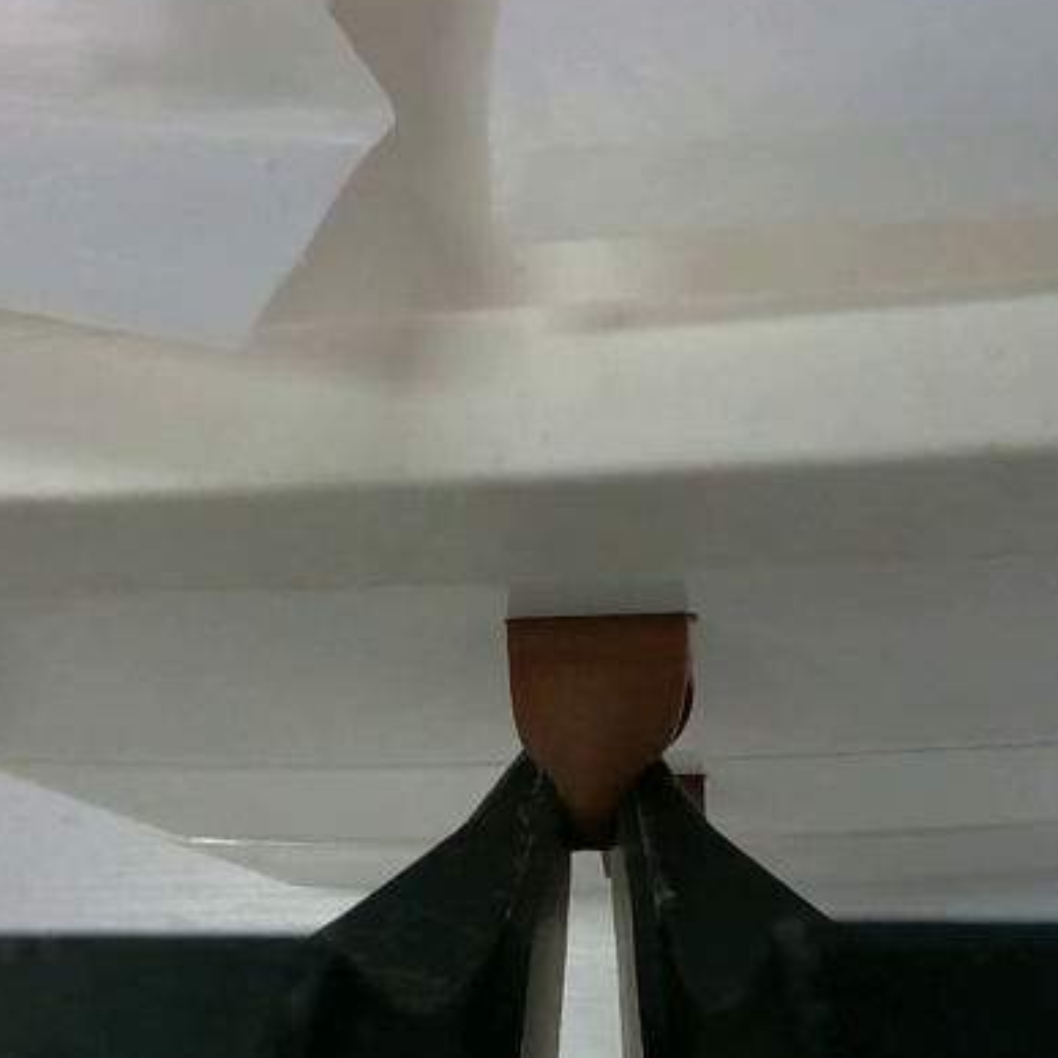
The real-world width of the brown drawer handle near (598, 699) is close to 2 cm.
